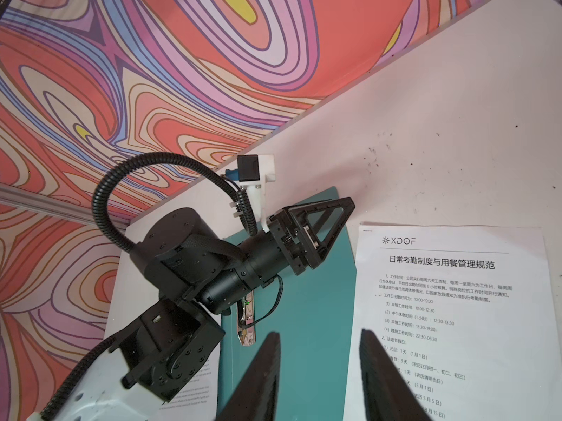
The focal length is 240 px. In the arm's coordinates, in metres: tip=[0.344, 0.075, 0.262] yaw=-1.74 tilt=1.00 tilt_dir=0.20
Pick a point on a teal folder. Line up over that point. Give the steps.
Teal folder: pixel (312, 318)
Spot straight below the gripper: (413, 331)
Gap right in the picture ≈ -0.144 m
Gap up in the picture ≈ 0.018 m
Picture right, in the arm's axes = (cos(yaw), sin(yaw)) = (cos(-1.74), sin(-1.74)) = (-0.168, -0.986)
Picture up, in the arm's axes = (-sin(yaw), cos(yaw)) = (0.986, -0.168)
Move = gap right × picture right + gap up × picture up = -0.144 × (-0.168, -0.986) + 0.018 × (0.986, -0.168) = (0.042, 0.139) m
Target = tip + move = (0.344, 0.075) + (0.042, 0.139) = (0.386, 0.214) m
Distance to move = √(0.042² + 0.139²) = 0.145 m
Lined up before moving (within 0.02 m)? 0.145 ≥ 0.02, so no
